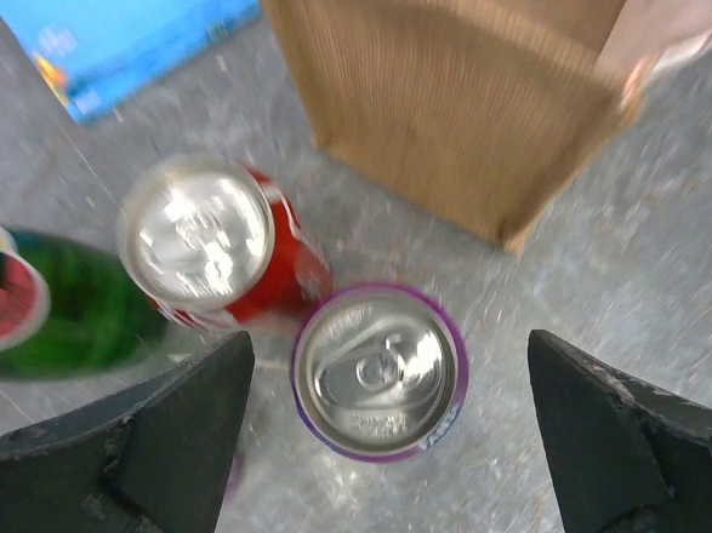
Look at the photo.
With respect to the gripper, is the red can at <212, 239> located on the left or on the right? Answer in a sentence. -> The side of the gripper that the red can at <212, 239> is on is the left.
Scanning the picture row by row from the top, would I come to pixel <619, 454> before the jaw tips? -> No.
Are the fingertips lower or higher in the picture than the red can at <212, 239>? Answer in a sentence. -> The fingertips are lower in the picture.
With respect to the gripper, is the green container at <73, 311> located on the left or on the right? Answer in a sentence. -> The side of the gripper that the green container at <73, 311> is on is the left.
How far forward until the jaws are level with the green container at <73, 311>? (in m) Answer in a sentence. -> Ignoring sideways offset, the green container at <73, 311> is ahead of the fingertips along the gripper's axis by 0.03 metres.
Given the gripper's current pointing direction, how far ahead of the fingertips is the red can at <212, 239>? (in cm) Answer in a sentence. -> The approach-axis offset between the TCP and the red can at <212, 239> is 4 centimetres.
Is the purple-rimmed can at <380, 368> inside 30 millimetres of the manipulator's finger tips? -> Yes.
